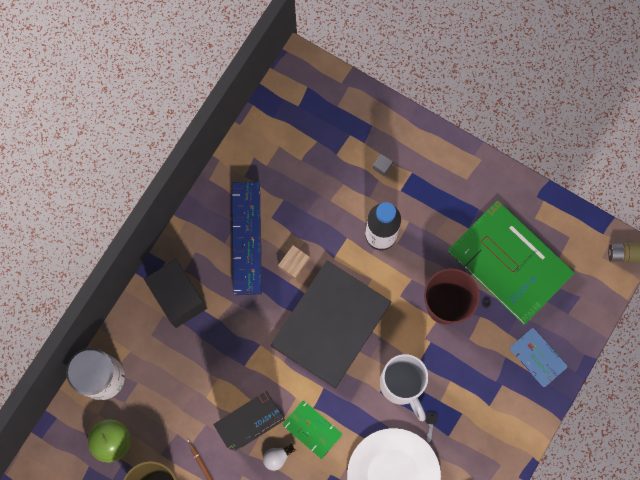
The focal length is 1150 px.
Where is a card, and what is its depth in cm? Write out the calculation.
Location: (312, 429)
Edges: (292, 412), (331, 446)
Span in the image = √((331 - 292)² + (446 - 412)²) = 52 px
Actual span ≈ 8.5 cm
Depth = focal length × actual span / span in the image = 1150 × 8.5 / 52 = 188.0 cm
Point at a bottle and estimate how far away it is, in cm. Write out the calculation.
Location: (383, 226)
Edges: (367, 223), (398, 229)
Span in the image = √((398 - 367)² + (229 - 223)²) = 32 px
Actual span ≈ 4.9 cm
Depth = focal length × actual span / span in the image = 1150 × 4.9 / 32 = 176.1 cm
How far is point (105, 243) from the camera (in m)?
2.72
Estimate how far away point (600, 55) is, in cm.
281.0
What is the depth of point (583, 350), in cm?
190.0
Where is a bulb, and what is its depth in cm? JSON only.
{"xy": [277, 457], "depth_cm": 183.3}
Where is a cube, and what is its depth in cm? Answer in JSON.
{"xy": [382, 165], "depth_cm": 194.3}
